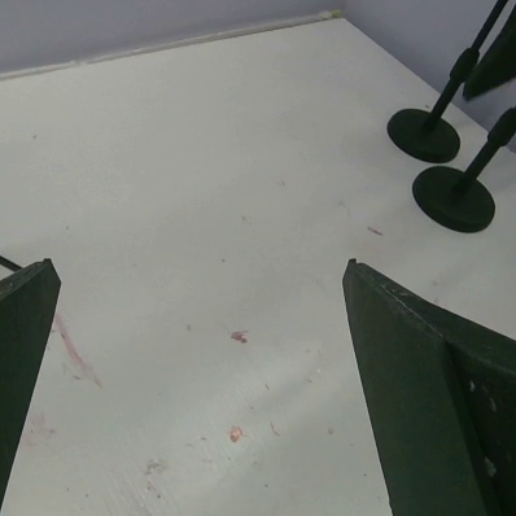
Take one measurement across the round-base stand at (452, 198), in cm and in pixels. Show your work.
True size: about 10.9 cm
Edges: (416, 177), (491, 221)
Apparent size = sqrt((491 - 416)^2 + (221 - 177)^2) = 87 px
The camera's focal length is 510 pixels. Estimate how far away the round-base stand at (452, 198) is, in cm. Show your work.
Depth = focal length * true size / apparent size = 510 * 10.9 / 87 = 63.9 cm
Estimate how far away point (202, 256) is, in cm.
55.3
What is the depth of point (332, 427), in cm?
45.3
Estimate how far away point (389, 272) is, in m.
0.581
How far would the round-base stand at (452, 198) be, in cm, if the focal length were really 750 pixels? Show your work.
Depth = focal length * true size / apparent size = 750 * 10.9 / 87 = 94.0 cm
